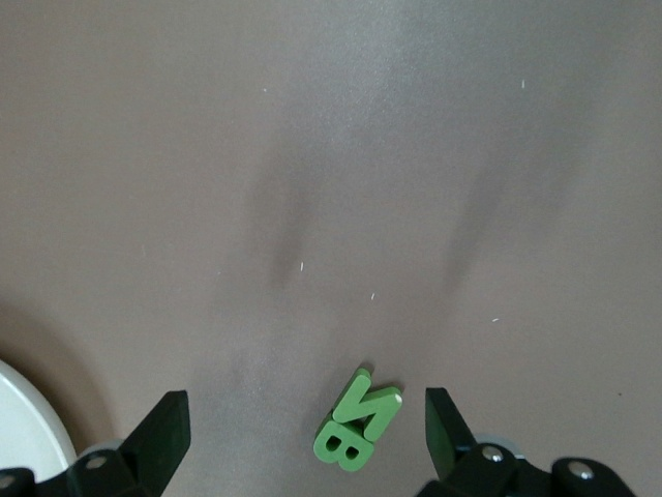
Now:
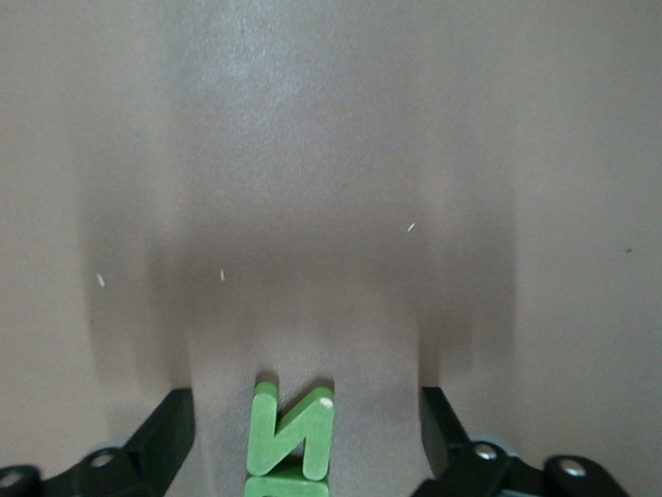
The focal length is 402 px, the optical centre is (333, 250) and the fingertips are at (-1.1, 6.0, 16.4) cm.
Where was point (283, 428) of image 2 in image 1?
[365, 401]
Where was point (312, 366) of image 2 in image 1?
[396, 372]
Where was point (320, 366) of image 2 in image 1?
[400, 374]
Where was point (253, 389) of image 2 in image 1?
[356, 370]
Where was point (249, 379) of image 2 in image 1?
[357, 363]
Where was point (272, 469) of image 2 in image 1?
[346, 422]
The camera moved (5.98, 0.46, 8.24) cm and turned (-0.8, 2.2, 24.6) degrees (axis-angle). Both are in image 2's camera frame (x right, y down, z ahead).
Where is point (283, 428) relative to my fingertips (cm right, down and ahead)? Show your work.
In image 1: (365, 401)
Lens distortion: small
Corrected for the turn = (365, 401) rotated by (0.8, -2.2, -24.6) degrees = (408, 371)
Parallax in x = 408 − 283 = 125 px
Pixels from centre = 408 − 333 = 75 px
Depth = (focal length × move right − pixels from centre × move ahead) / parallax = (402 × 5.98 − 75 × 8.24) / 125 = (2403.96 − 618) / 125 = 1785.96 / 125 = 14.3 cm
Right of the camera = (x − centre x) × depth / focal length = (283 − 333) × 14.3 / 402 = -1.8 cm
Down from the camera = (y − centre y) × depth / focal length = (428 − 250) × 14.3 / 402 = 6.3 cm
Offset = (right, down, depth) − fingertips = (-1.8, 6.3, 14.3) − (-1.1, 6.0, 16.4) = (-0.7, 0.3, -2.1) cm
Between the fingers? yes
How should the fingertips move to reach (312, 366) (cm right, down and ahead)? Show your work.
In image 1: (396, 372)
Lens distortion: small
Corrected for the turn = (396, 372) rotated by (0.8, -2.2, -24.6) degrees = (424, 332)
Parallax in x = 424 − 312 = 112 px
Pixels from centre = 424 − 333 = 91 px
Depth = (focal length × move right − pixels from centre × move ahead) / parallax = (402 × 5.98 − 91 × 8.24) / 112 = (2403.96 − 749.84) / 112 = 1654.12 / 112 = 14.8 cm
Right of the camera = (x − centre x) × depth / focal length = (312 − 333) × 14.8 / 402 = -0.8 cm
Down from the camera = (y − centre y) × depth / focal length = (366 − 250) × 14.8 / 402 = 4.3 cm
Offset = (right, down, depth) − fingertips = (-0.8, 4.3, 14.8) − (-1.1, 6.0, 16.4) = (0.3, -1.7, -1.6) cm
Between the fingers? no
